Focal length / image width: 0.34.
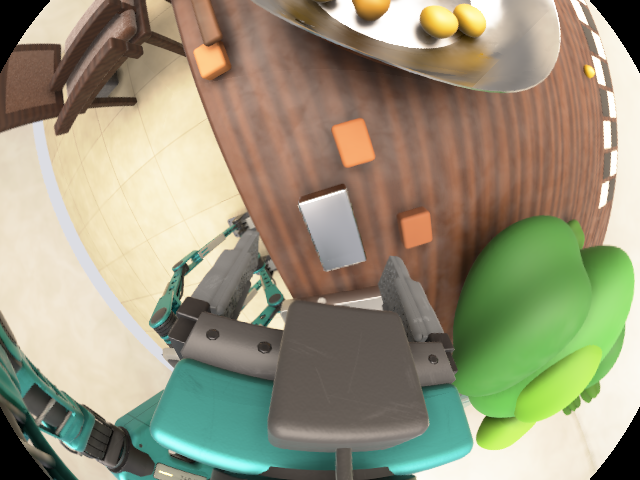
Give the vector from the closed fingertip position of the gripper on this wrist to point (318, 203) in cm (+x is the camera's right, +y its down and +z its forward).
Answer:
(-0.4, -6.3, 13.0)

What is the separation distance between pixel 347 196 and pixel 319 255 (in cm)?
9.9

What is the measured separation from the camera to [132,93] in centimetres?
75.6

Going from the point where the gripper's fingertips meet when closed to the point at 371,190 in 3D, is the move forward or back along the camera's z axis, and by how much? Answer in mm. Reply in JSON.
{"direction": "forward", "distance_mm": 154}

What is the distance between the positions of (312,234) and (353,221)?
6.1cm

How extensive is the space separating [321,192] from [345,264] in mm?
116

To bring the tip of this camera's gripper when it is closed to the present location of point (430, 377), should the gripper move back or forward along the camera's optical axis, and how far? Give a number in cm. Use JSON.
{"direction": "back", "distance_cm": 9.9}

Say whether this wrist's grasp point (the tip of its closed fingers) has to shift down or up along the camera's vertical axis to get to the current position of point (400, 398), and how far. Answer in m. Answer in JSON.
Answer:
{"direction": "down", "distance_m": 0.017}

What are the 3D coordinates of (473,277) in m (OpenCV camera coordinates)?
(0.222, 0.054, 0.257)

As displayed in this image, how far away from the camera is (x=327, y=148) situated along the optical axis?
0.285 m

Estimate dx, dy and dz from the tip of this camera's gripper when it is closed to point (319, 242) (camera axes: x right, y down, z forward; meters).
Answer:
(-0.003, -0.011, 0.158)

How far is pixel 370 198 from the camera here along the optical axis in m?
0.318

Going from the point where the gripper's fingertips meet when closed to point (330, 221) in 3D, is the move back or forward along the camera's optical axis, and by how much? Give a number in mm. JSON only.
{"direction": "forward", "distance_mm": 142}

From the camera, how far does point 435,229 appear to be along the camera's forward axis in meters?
0.337

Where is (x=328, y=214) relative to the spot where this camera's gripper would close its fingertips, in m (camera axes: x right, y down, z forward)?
(0.010, -0.049, 0.137)

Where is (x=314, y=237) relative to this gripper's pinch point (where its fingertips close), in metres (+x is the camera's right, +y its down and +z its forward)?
(-0.010, -0.018, 0.154)

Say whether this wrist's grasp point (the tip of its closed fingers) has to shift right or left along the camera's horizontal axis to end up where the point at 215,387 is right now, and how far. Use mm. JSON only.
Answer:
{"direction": "left", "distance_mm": 30}

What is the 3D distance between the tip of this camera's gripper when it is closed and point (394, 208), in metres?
0.211

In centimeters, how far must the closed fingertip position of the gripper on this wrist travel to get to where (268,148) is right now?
20.9

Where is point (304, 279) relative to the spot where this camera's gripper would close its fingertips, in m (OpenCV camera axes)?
(-0.030, 0.057, 0.235)
